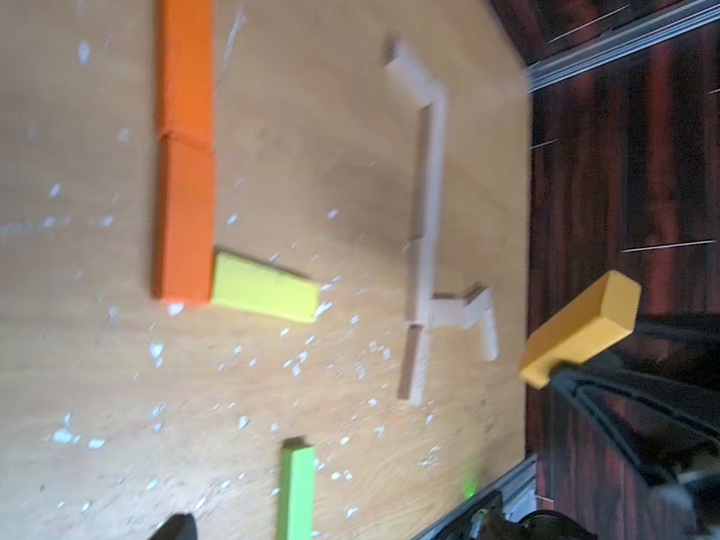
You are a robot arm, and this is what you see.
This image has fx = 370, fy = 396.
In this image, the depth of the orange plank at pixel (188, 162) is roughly 219mm.
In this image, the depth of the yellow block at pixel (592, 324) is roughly 171mm.
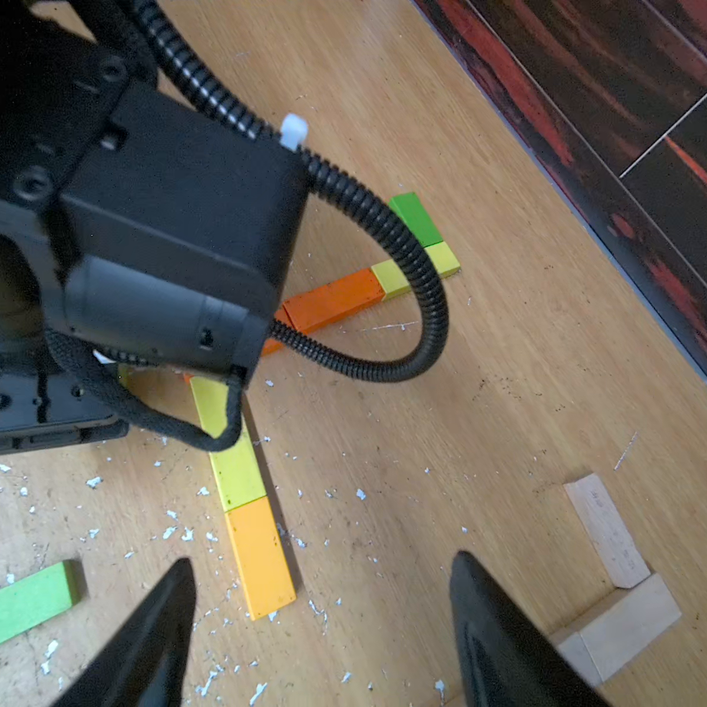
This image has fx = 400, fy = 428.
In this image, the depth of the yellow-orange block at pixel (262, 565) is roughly 246mm.
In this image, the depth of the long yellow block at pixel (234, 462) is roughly 266mm.
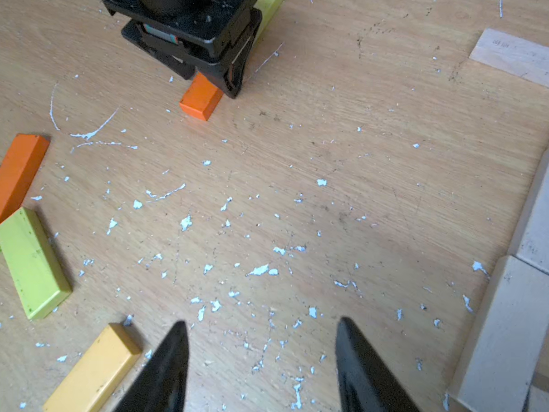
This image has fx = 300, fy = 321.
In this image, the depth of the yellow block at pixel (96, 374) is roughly 204mm.
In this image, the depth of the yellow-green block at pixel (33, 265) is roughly 245mm.
